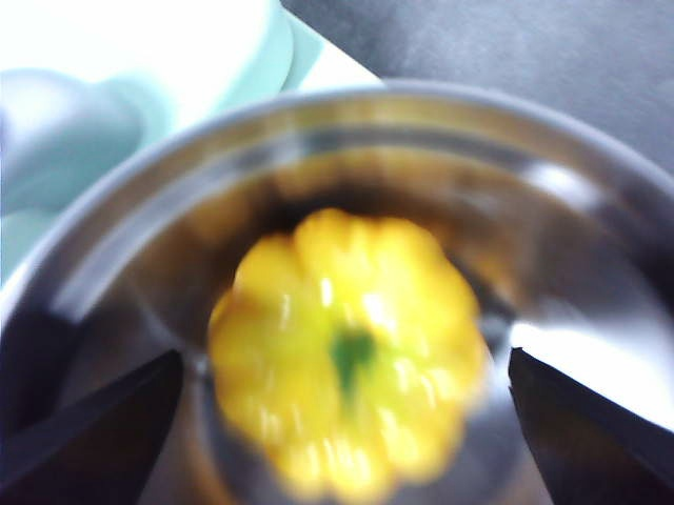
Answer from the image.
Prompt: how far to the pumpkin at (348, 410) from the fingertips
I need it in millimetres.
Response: Approximately 12 millimetres.

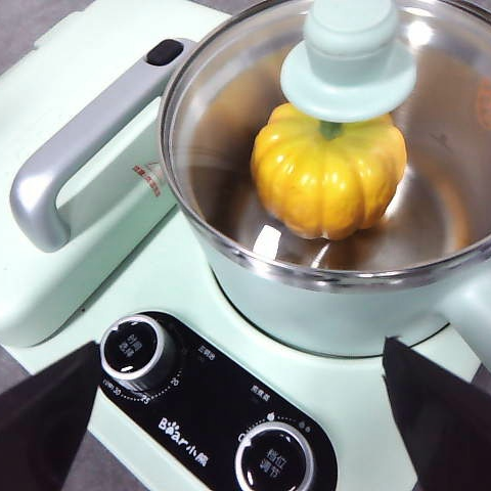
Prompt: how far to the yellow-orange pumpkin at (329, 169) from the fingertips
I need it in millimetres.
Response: Approximately 127 millimetres.

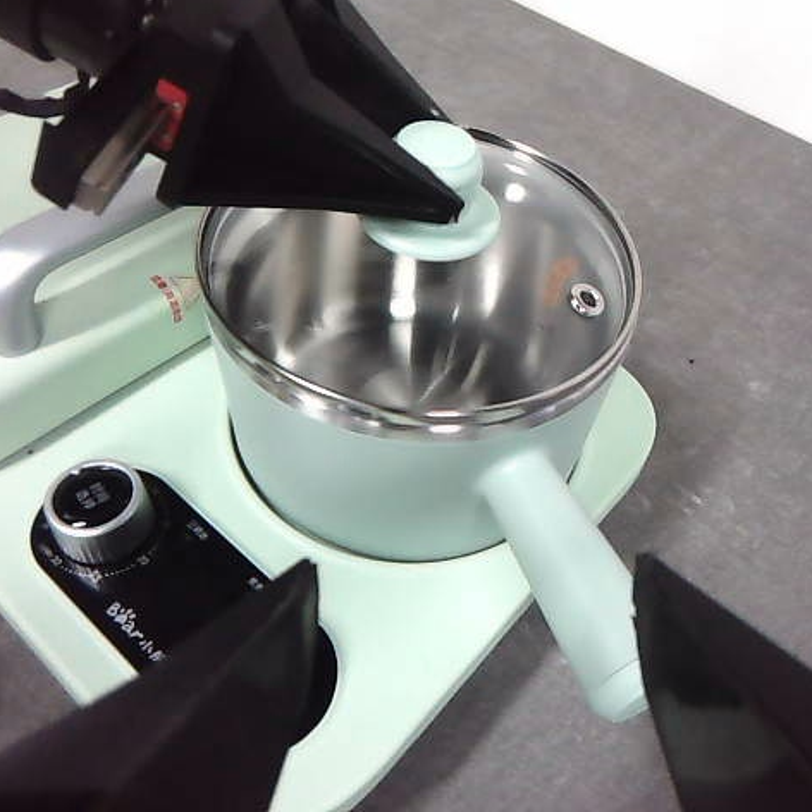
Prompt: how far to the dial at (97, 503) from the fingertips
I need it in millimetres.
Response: Approximately 203 millimetres.

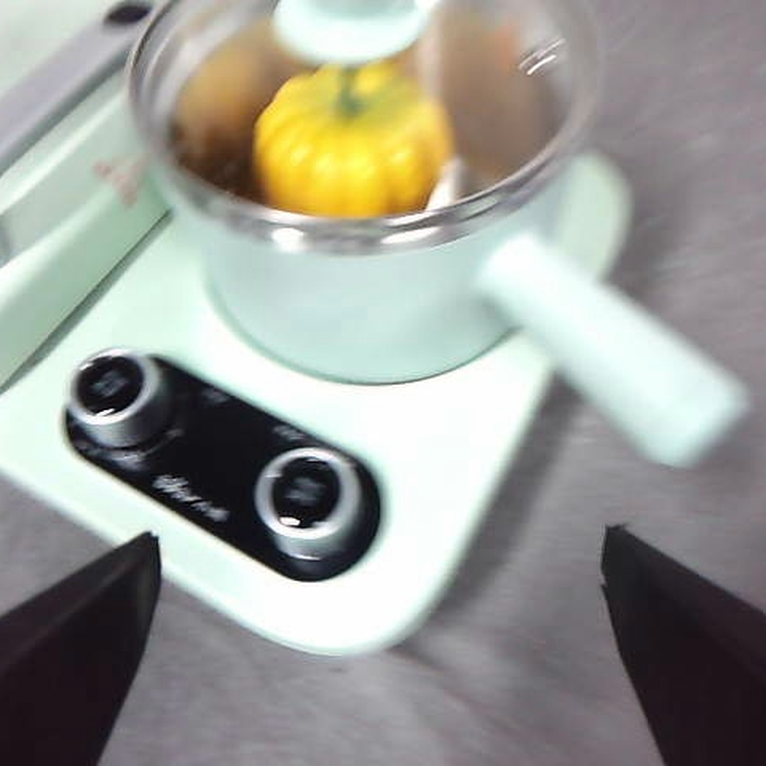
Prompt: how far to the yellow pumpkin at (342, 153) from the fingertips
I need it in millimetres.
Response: Approximately 197 millimetres.

